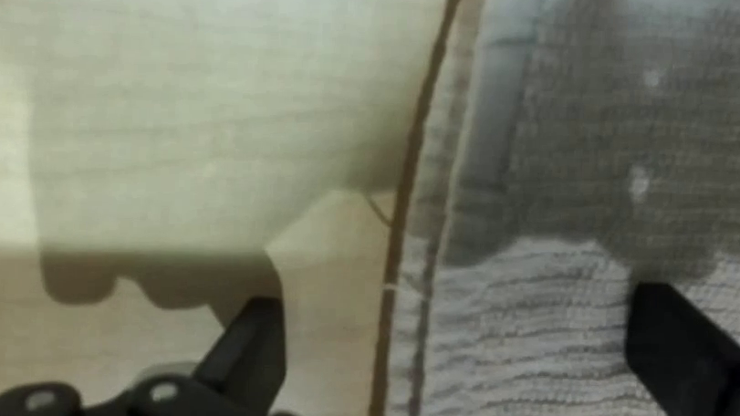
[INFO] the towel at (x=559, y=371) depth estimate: 16.6 centimeters
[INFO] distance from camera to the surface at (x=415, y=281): 15.1 centimeters
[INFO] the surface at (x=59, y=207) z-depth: 13.3 centimeters
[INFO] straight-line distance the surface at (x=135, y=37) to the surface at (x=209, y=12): 1.5 centimeters
